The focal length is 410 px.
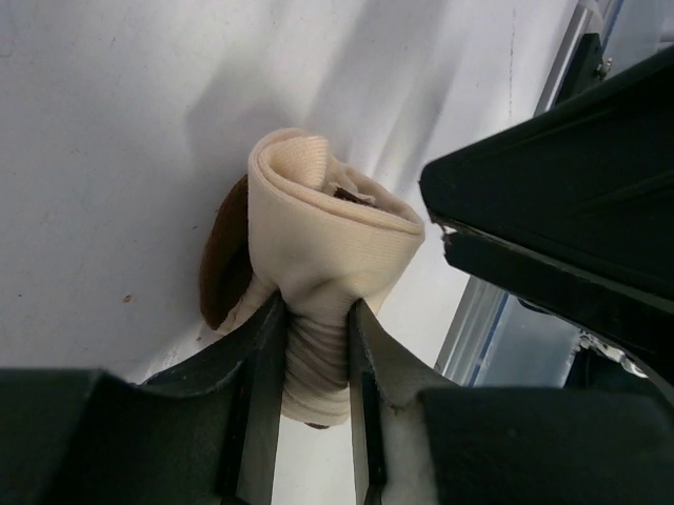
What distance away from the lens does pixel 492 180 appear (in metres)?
0.10

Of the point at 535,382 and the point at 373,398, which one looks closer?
the point at 373,398

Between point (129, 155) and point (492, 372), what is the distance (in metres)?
0.39

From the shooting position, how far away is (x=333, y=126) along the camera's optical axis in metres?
0.16

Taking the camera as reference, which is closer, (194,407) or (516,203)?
(194,407)

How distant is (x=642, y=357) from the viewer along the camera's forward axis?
0.14 metres

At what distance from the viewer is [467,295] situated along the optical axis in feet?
1.01

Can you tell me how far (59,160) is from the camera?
3.96 inches

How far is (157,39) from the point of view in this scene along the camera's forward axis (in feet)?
0.35

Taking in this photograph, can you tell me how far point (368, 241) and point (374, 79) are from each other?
0.09 meters

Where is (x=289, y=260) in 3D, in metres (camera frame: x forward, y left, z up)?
(0.122, 0.014, -0.002)

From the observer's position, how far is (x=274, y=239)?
0.394 ft

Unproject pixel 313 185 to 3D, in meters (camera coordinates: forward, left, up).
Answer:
(0.130, 0.007, 0.022)

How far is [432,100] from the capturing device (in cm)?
20.6

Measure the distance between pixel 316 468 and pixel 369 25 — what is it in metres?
0.22

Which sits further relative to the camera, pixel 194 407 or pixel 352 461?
pixel 352 461

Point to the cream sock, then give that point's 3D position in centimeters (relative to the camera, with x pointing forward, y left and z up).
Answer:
[326, 231], at (11.7, 0.2, 0.7)

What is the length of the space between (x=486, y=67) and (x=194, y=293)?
0.20 m
